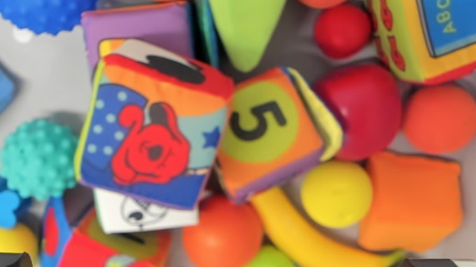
**Question:** Please report the distance between the lens and the small ball. I need it in cm. Return JSON.
**Answer:** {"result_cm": 39}

**Question:** Need depth of the square cushion from the camera. I need it in cm. Return JSON.
**Answer:** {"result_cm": 42}

**Question:** Can you tell whether the small ball is broader than 8.6 centimeters? Return JSON.
**Answer:** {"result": false}

**Question:** Work out how far the bin seen at column 42, row 77 is from the small ball seen at column 336, row 193. I need it in cm. Return JSON.
**Answer:** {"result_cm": 28}

**Question:** Distance from the square cushion seen at column 412, row 200 to the cube marked ABC seen at column 440, row 16 in cm? Return JSON.
**Answer:** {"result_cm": 16}

**Question:** Figure out whether the bin or the cube marked ABC is nearer the camera. Return JSON.
**Answer:** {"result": "cube marked ABC"}

